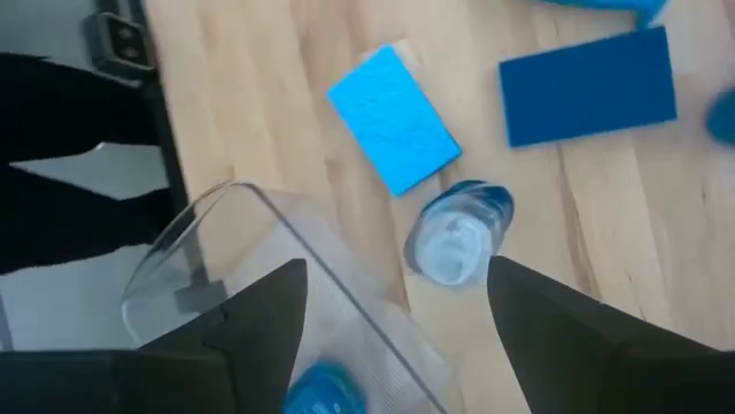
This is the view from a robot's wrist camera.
spatial distance point x=720, y=155 to point x=291, y=255 (meters): 0.332
camera-to-point x=256, y=120 distance (meters): 0.341
point x=370, y=189 camera distance (meters): 0.317
depth to point x=720, y=155 (meters): 0.250
closest to lens, point x=273, y=60 or point x=624, y=281: point x=624, y=281
range point x=370, y=189 to point x=273, y=60 (meters): 0.145
